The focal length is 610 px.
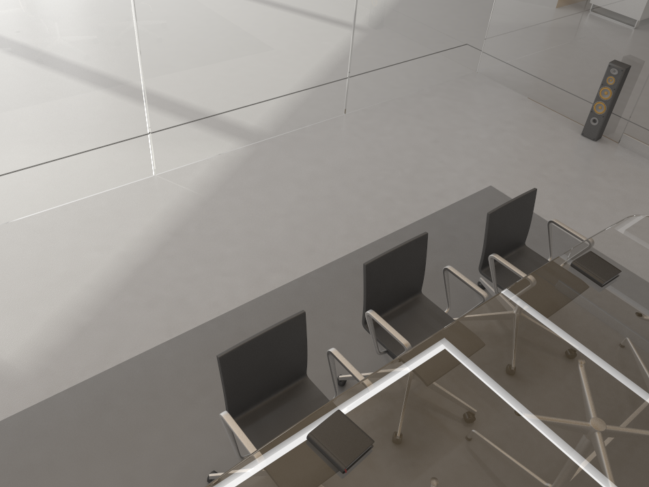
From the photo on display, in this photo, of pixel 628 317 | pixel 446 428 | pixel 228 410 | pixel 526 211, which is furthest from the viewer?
pixel 526 211

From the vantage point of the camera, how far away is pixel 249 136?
4.97 m

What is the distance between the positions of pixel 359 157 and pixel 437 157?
663 millimetres

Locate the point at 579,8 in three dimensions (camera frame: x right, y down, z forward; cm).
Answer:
(227, -209, 535)

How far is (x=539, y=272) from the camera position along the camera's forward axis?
2.96m

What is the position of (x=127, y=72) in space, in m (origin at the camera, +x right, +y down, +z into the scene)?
(-1.30, -1.13, 3.99)

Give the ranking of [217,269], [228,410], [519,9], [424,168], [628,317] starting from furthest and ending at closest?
[519,9] → [424,168] → [217,269] → [628,317] → [228,410]

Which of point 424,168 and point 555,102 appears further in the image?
point 555,102

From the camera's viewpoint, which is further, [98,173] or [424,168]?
[424,168]

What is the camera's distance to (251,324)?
3.52m

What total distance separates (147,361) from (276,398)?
0.97 metres

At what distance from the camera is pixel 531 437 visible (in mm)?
2245

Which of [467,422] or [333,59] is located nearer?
[467,422]

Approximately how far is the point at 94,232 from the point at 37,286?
56 cm

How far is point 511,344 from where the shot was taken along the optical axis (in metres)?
2.59

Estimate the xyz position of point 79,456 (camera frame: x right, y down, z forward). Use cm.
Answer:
(-114, 99, 283)

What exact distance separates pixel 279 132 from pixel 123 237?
5.69 ft

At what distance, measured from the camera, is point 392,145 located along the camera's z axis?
17.0 ft

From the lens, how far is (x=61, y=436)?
9.51 feet

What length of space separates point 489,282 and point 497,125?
2.21 m

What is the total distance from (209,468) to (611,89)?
4.51 metres

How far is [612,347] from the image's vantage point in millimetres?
2617

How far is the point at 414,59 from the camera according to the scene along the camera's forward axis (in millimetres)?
5745
